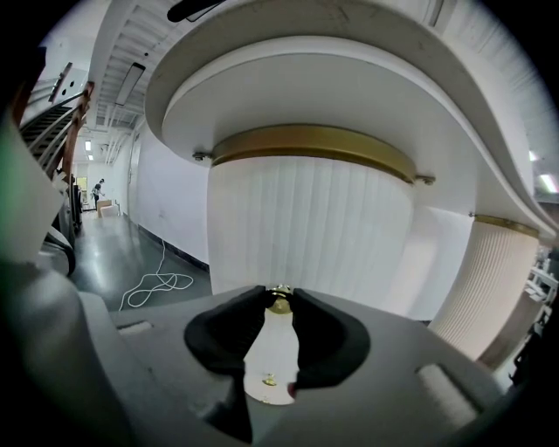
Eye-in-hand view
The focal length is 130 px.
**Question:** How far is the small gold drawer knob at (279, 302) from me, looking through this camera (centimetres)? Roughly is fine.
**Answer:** Approximately 10 centimetres.

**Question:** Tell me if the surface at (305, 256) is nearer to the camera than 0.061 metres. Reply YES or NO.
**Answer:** NO.

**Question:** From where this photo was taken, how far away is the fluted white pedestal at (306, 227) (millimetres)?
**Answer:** Approximately 107 millimetres.

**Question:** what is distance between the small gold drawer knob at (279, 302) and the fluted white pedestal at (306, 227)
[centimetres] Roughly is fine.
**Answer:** Approximately 7 centimetres.

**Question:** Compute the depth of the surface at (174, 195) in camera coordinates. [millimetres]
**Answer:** Approximately 1065 millimetres.

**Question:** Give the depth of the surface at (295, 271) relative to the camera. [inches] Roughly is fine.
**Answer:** Approximately 4 inches.

